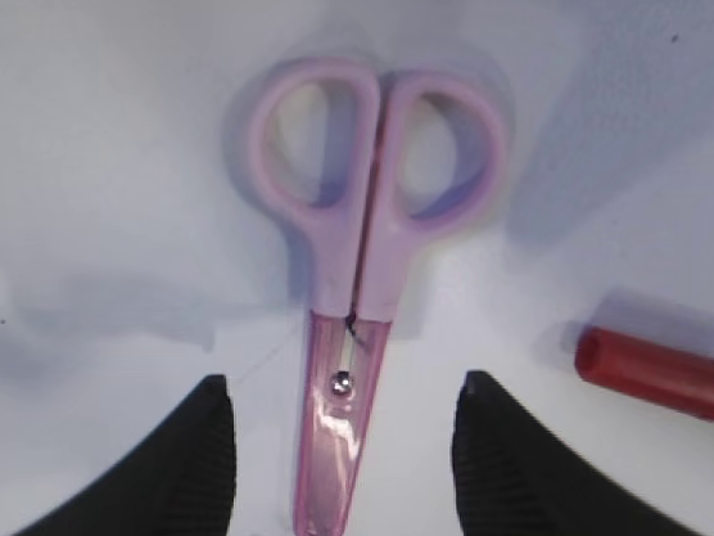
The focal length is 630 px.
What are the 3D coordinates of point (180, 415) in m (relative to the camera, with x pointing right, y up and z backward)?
(-0.028, -0.023, -0.100)

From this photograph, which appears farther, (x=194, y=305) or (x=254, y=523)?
(x=254, y=523)

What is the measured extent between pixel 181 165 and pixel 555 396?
0.343 ft

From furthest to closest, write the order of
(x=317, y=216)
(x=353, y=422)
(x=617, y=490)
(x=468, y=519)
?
(x=353, y=422), (x=317, y=216), (x=468, y=519), (x=617, y=490)

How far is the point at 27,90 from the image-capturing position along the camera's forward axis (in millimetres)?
126

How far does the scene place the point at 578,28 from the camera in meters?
0.124

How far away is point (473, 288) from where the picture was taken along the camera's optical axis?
0.478 ft

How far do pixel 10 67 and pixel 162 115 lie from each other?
3.0cm

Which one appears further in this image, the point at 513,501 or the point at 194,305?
the point at 194,305

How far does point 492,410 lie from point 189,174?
7.8 cm

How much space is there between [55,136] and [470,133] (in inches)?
3.37

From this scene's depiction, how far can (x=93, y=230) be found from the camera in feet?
0.452

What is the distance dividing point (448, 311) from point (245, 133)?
2.41 inches

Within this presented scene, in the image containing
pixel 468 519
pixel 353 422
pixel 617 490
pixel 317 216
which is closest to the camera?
pixel 617 490

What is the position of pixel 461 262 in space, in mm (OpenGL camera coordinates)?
(24, 1, -143)

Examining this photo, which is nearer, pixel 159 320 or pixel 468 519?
pixel 468 519

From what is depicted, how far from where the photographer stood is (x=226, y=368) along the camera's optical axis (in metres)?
0.152

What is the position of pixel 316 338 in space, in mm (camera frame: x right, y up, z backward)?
(-9, -16, -145)

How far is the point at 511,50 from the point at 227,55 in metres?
0.056

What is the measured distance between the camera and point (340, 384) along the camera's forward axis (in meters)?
0.150

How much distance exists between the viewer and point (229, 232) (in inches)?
5.45

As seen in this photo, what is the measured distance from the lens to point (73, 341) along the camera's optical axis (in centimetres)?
14.8

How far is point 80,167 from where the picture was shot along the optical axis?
0.132 m
